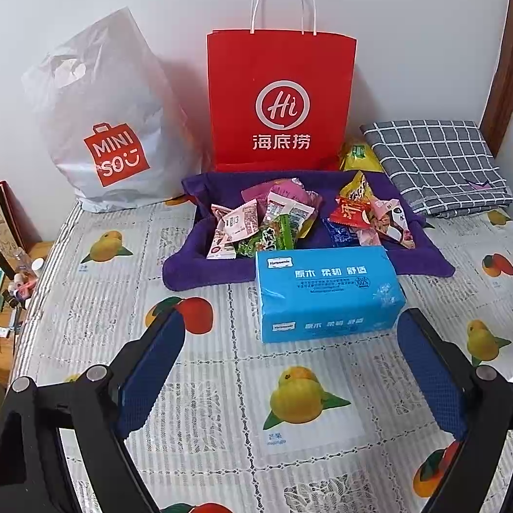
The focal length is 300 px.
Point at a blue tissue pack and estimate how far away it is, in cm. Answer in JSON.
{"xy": [327, 291], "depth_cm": 29.6}
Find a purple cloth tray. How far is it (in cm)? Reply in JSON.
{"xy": [199, 267], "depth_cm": 34.3}
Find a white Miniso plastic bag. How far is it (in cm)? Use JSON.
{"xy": [106, 121], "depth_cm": 34.8}
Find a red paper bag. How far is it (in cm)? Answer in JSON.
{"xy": [281, 101], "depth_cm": 43.4}
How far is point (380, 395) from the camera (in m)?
0.265
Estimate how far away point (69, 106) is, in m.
0.309
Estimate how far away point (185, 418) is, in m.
0.233
